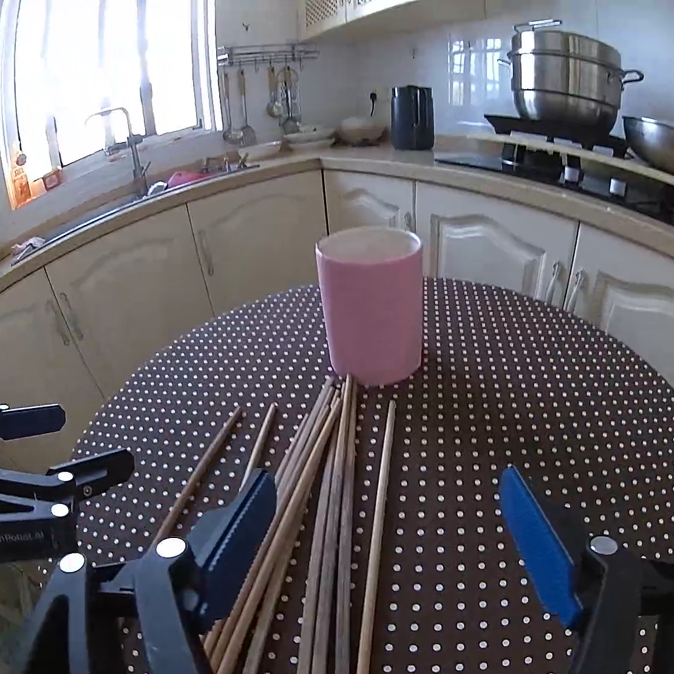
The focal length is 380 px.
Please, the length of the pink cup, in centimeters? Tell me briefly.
Judging from the image, the pink cup is about 13.8 centimeters long.
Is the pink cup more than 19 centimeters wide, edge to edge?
no
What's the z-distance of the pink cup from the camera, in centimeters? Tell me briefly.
The pink cup appears at a camera distance of 26.0 centimeters.
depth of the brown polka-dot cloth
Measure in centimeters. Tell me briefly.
The brown polka-dot cloth has a depth from the camera of 30.8 centimeters.
